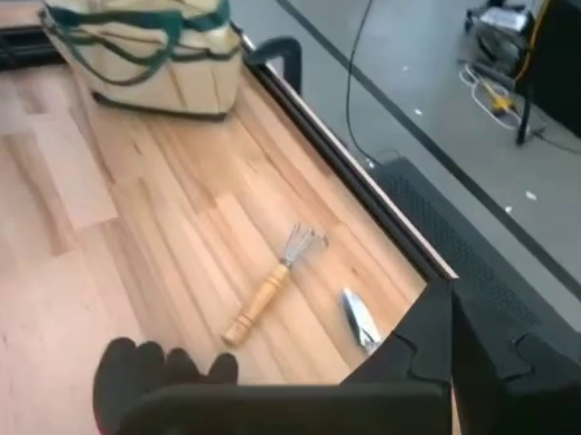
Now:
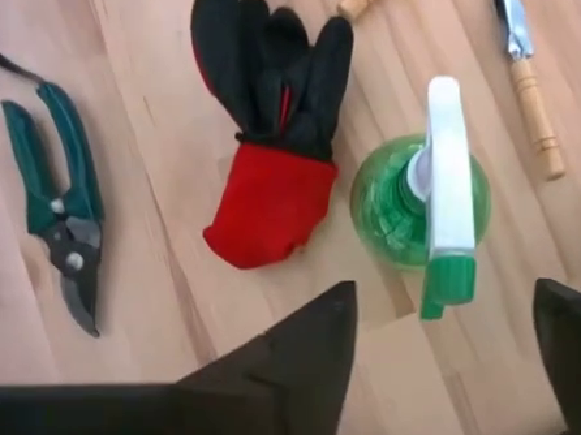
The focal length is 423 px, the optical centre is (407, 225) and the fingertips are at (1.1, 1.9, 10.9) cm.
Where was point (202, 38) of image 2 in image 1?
[104, 395]
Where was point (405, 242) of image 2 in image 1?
out of view
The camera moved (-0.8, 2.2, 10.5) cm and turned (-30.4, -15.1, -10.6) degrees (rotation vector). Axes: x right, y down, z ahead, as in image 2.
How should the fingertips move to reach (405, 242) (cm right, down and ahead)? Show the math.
In image 1: out of view, so can't triangulate
Estimated depth ≈ 23.3 cm
Right of the camera = (x - centre x) · depth / focal length = (405 - 407) · 23.3 / 423 = -0.1 cm
Down from the camera = (y - centre y) · depth / focal length = (242 - 225) · 23.3 / 423 = 0.9 cm
From the fingertips = (right, down, depth) - fingertips = (-0.1, 0.9, 23.3) - (1.1, 1.9, 10.9) = (-1.2, -1.0, 12.4) cm
Between the fingers? no
